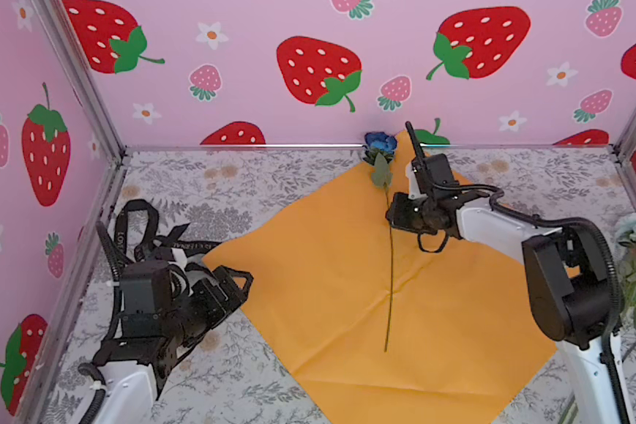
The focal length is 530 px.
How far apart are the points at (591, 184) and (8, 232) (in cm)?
114.6
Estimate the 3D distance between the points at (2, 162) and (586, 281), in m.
0.89
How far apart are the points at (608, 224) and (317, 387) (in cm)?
68.4
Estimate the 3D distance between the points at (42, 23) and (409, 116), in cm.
75.5
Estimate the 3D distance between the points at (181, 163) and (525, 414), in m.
0.87
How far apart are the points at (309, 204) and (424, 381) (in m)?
0.44
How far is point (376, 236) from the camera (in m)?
1.09
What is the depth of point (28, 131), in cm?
94.3
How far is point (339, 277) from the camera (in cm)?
102.3
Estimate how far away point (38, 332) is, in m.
0.98
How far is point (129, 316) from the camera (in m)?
0.67
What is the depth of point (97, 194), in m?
1.22
